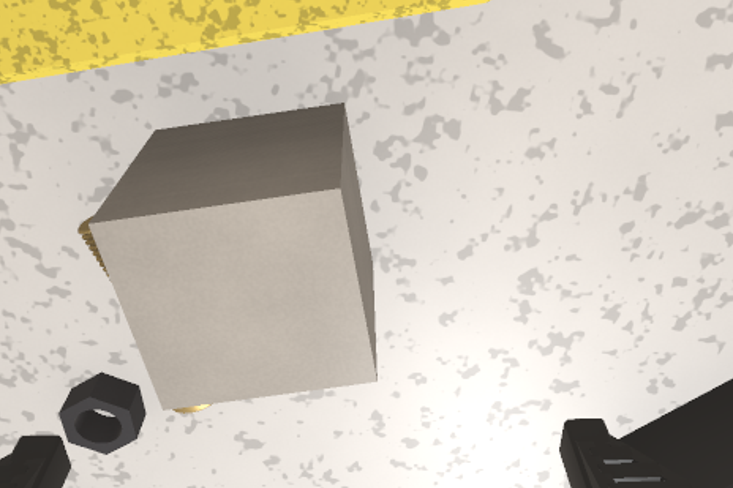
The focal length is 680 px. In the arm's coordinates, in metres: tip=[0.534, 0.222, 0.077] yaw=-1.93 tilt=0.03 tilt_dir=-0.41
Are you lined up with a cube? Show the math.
Cube: at (244, 258)
Spot straight below the gripper: (328, 276)
Error right in the image ≈ -0.012 m
Error up in the image ≈ 0.035 m
Image right, in the arm's axes = (cos(yaw), sin(yaw)) = (cos(-1.93), sin(-1.93)) = (-0.352, -0.936)
Image up, in the arm's axes = (-sin(yaw), cos(yaw)) = (0.936, -0.352)
Move = error right × image right + error up × image up = -0.012 × (-0.352, -0.936) + 0.035 × (0.936, -0.352) = (0.037, -0.001) m
Target = tip + move = (0.534, 0.222) + (0.037, -0.001) = (0.571, 0.221) m
Distance to move = √(0.037² + (-0.001)²) = 0.037 m
Lined up (within 0.02 m)? 0.037 ≥ 0.02, so no
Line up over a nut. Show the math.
Nut: at (97, 424)
Spot straight below the gripper: (328, 276)
Error right in the image ≈ -0.069 m
Error up in the image ≈ -0.047 m
Image right, in the arm's axes = (cos(yaw), sin(yaw)) = (cos(-1.93), sin(-1.93)) = (-0.352, -0.936)
Image up, in the arm's axes = (-sin(yaw), cos(yaw)) = (0.936, -0.352)
Move = error right × image right + error up × image up = -0.069 × (-0.352, -0.936) + (-0.047) × (0.936, -0.352) = (-0.020, 0.081) m
Target = tip + move = (0.534, 0.222) + (-0.020, 0.081) = (0.514, 0.303) m
Distance to move = √((-0.020)² + 0.081²) = 0.083 m
Lined up before moving (within 0.02 m)? 0.083 ≥ 0.02, so no
